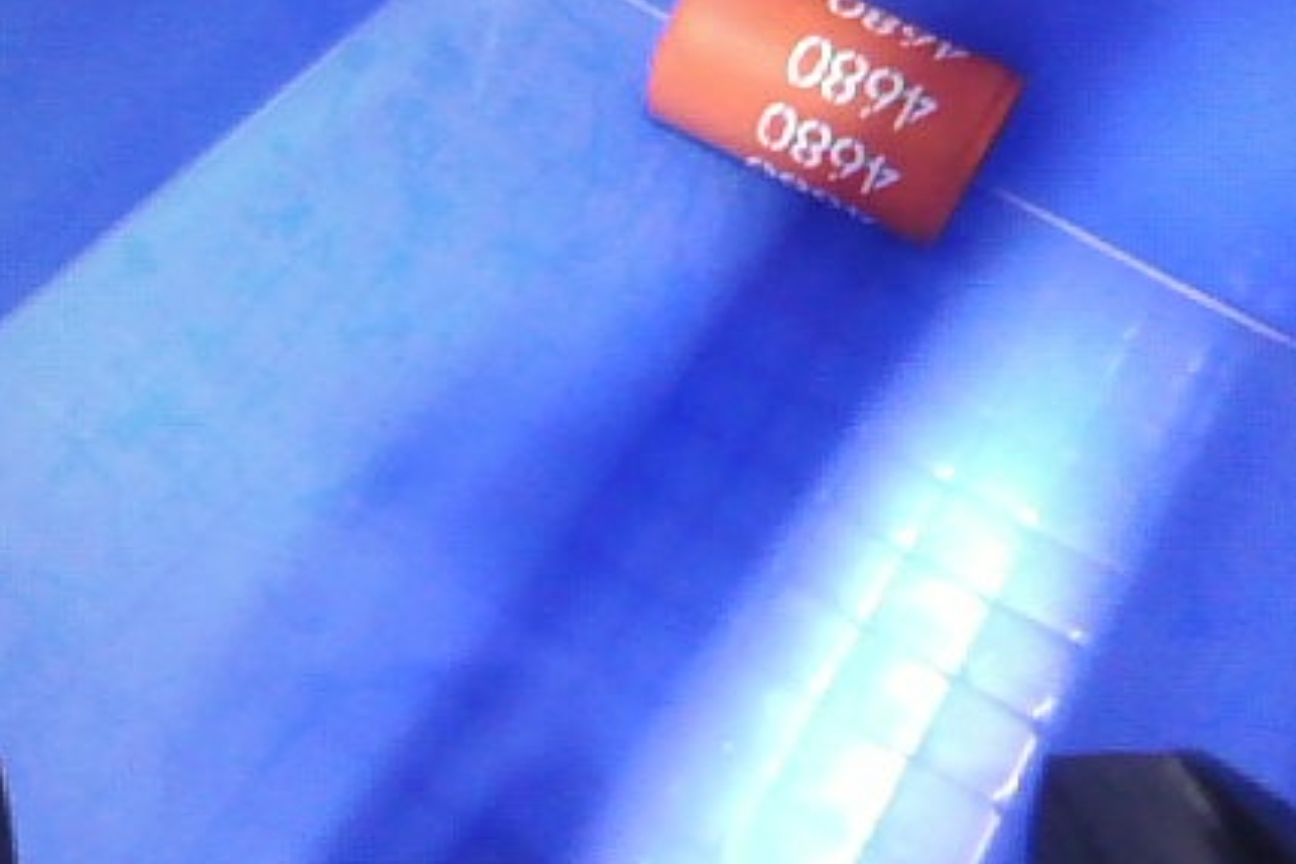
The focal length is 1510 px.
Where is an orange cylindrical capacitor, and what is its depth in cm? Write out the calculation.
Position in the image: (835, 89)
Opposite edges: (671, 18), (980, 163)
Size in pixels = √((980 − 671)² + (163 − 18)²) = 341 px
True size ≈ 7.5 cm
Distance from the camera = focal length × true size / size in pixels = 1510 × 7.5 / 341 = 33.2 cm
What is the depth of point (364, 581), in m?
0.315
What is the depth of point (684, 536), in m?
0.331
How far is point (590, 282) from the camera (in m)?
0.367
